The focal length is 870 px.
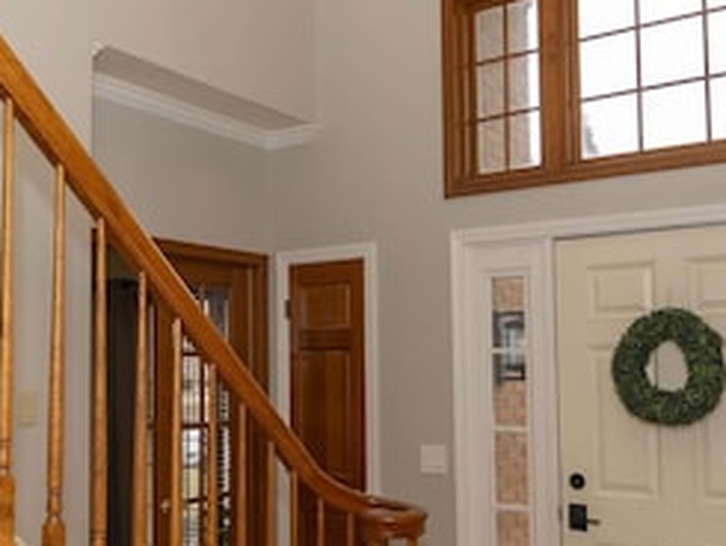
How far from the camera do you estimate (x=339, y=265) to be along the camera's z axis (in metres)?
4.16

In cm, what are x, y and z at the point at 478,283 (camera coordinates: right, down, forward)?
(50, 6, 381)

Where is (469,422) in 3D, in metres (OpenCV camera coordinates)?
(0.46, 0.66, 3.73)

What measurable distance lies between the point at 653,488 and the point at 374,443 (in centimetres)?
123

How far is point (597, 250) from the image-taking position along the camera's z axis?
355 centimetres

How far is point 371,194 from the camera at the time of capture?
13.5 ft

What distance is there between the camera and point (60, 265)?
1609 mm

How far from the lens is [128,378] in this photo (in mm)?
4691

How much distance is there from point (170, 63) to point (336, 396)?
167 cm

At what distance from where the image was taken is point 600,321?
3512 mm

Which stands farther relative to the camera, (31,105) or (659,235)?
(659,235)

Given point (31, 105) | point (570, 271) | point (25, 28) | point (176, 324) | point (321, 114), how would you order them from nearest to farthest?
1. point (31, 105)
2. point (176, 324)
3. point (25, 28)
4. point (570, 271)
5. point (321, 114)

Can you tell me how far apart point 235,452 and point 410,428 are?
1.94 metres

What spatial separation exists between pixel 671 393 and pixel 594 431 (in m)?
0.36

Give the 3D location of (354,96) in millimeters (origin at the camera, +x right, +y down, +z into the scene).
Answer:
(-44, -820, 4199)

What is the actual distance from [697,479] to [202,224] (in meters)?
2.38

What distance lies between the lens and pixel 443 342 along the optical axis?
3835mm

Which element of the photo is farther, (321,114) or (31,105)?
(321,114)

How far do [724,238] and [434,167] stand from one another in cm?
127

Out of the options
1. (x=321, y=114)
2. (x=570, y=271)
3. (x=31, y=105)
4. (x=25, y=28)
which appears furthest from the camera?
(x=321, y=114)

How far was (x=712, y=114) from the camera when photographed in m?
3.44

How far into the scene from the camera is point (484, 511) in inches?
145

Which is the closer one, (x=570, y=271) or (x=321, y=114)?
(x=570, y=271)
